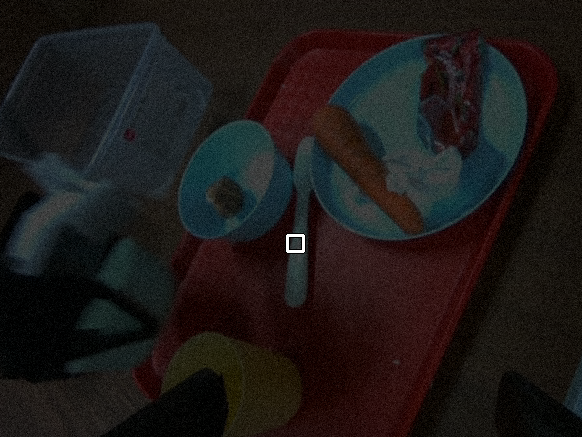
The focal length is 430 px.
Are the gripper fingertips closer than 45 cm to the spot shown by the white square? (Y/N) Y
